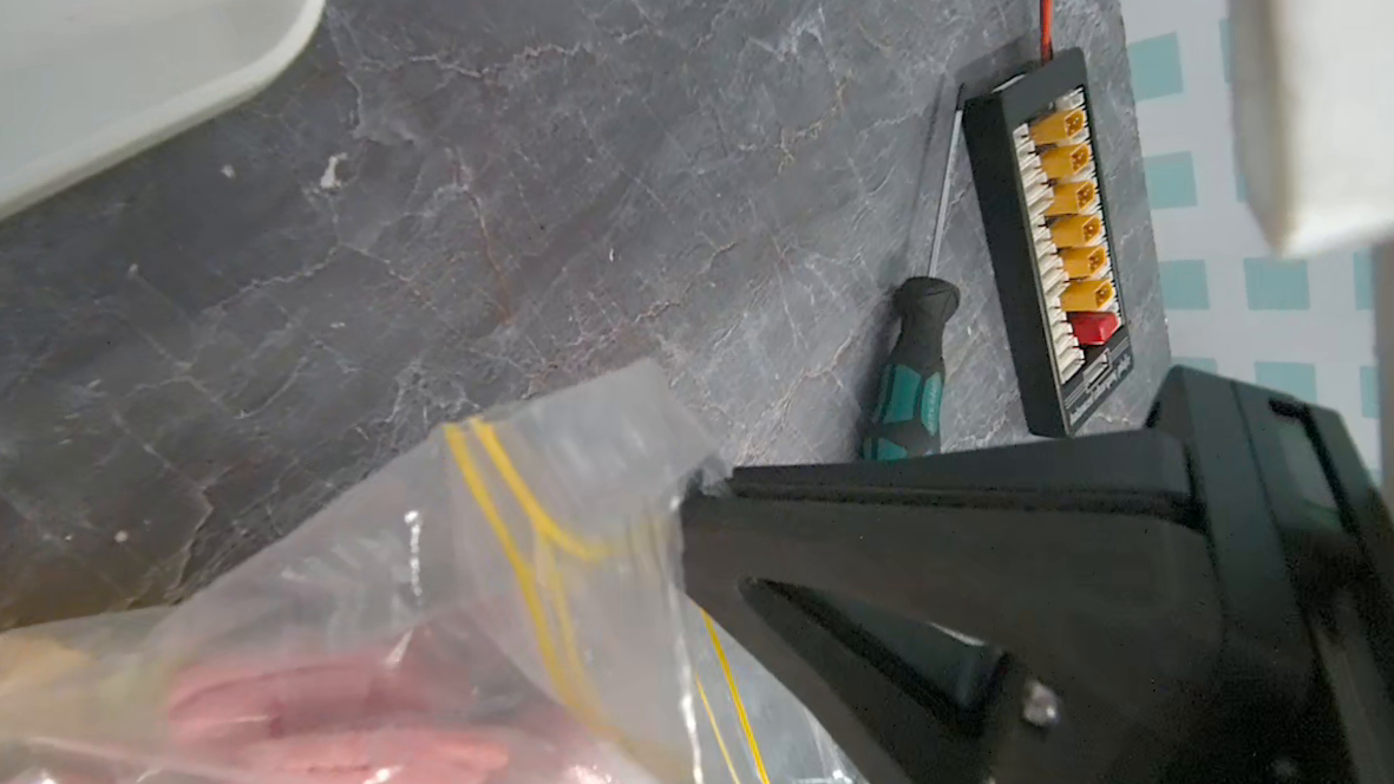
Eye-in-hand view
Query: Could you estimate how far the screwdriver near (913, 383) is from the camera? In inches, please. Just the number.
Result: 10.9
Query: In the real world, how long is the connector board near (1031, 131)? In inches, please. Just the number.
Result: 5.5
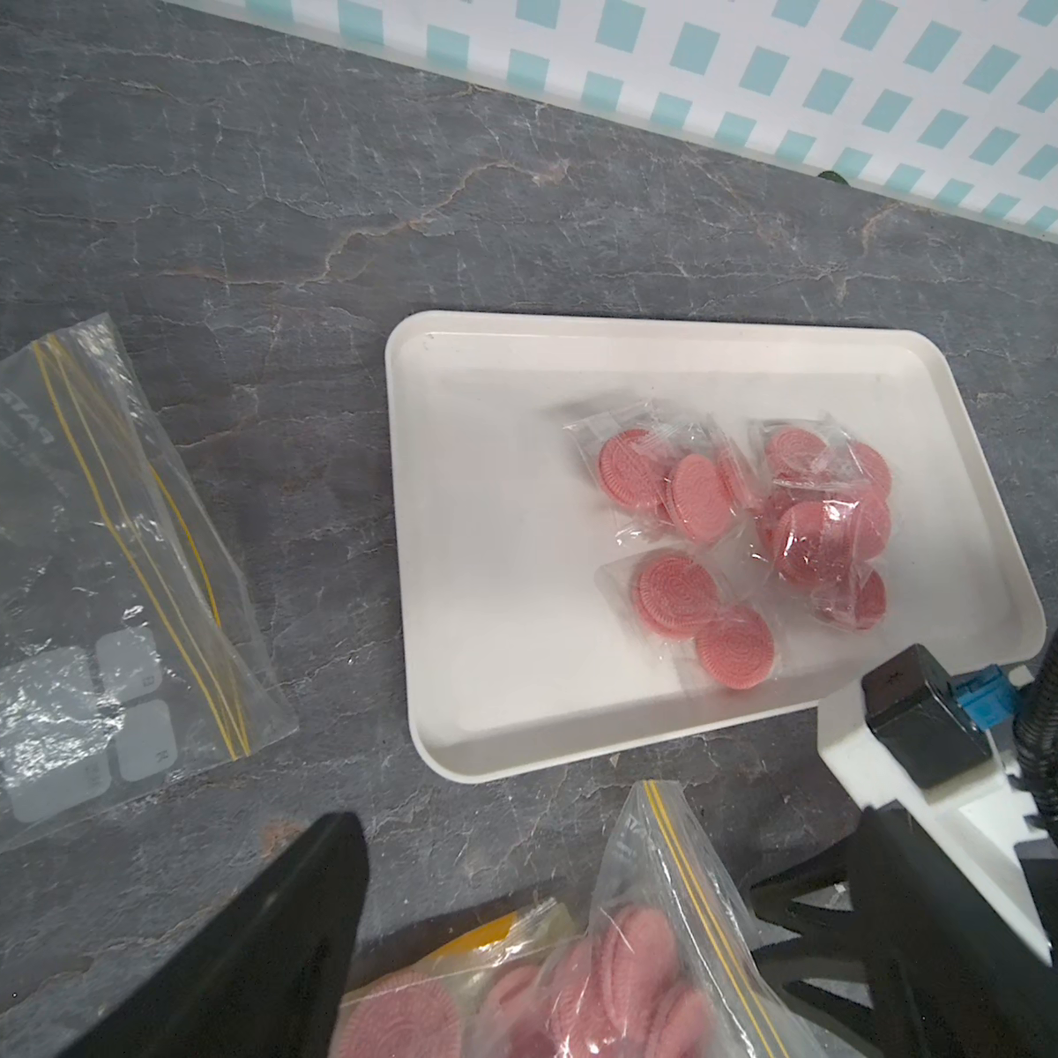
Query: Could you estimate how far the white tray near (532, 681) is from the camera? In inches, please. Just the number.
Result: 11.5
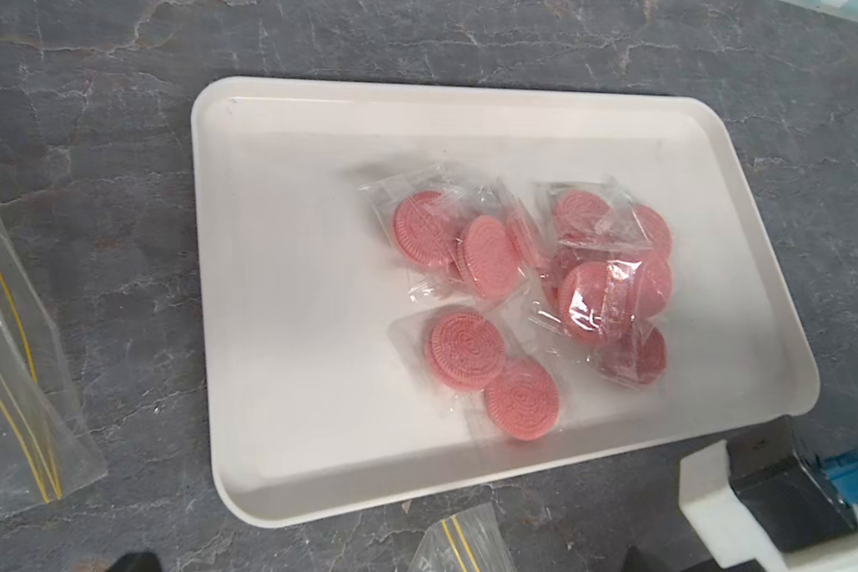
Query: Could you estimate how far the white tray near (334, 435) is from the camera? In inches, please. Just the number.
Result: 11.4
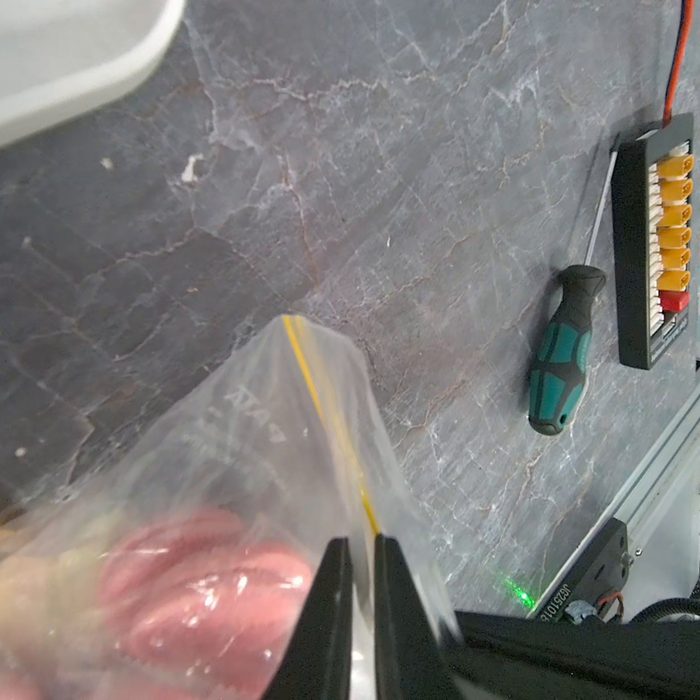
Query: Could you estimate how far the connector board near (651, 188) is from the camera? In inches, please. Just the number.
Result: 9.1
